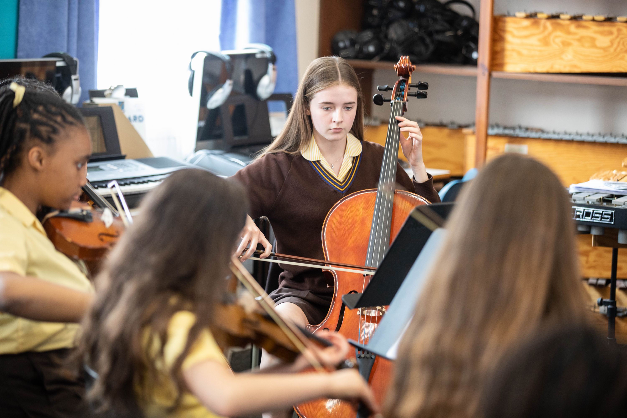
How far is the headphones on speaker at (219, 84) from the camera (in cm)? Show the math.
Edges: (209, 51), (209, 109)
Real size ≈ 21.2 cm
Size in pixels = 109 − 51 = 58 px
Focal length ≈ 2740 px
Distance from the camera = focal length × real size / size in pixels = 2740 × 21.2 / 58 = 1001.5 cm
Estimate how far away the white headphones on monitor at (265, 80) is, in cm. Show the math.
Edges: (253, 42), (269, 97)
Real size ≈ 21.0 cm
Size in pixels = √((269 − 253)² + (97 − 42)²) = 57 px
Distance from the camera = focal length × real size / size in pixels = 2740 × 21.0 / 57 = 1009.5 cm
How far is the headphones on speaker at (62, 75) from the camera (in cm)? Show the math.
Edges: (55, 52), (75, 104)
Real size ≈ 19.4 cm
Size in pixels = √((75 − 55)² + (104 − 52)²) = 56 px
Distance from the camera = focal length × real size / size in pixels = 2740 × 19.4 / 56 = 949.2 cm
